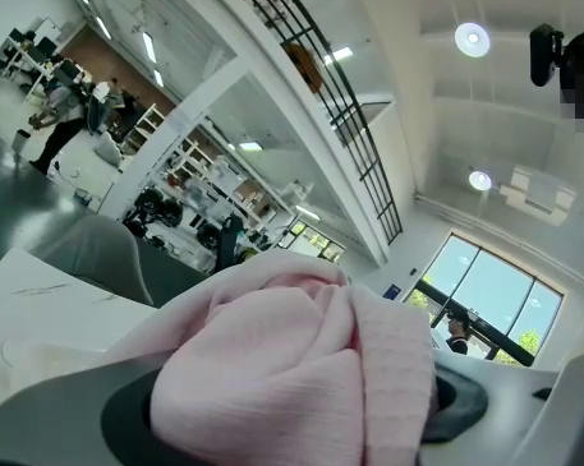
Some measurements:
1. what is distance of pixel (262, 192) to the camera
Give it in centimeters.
Roughly 277.1 centimeters from the viewpoint.
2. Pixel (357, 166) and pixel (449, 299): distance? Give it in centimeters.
roughly 396.6 centimeters
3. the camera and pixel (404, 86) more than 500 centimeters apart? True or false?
False.
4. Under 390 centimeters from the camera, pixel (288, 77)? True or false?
True.
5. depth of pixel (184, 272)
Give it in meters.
2.292 meters from the camera.
